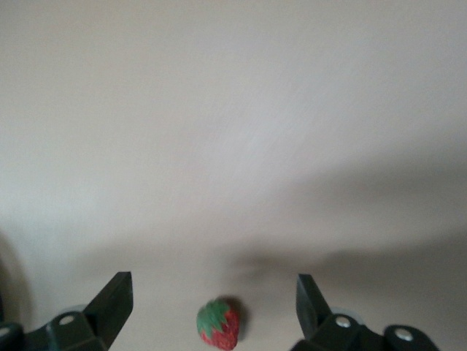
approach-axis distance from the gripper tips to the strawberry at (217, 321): 0.05 m
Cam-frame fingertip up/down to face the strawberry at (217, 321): Down
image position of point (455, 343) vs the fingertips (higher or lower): Lower
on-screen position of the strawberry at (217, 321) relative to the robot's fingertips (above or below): Below
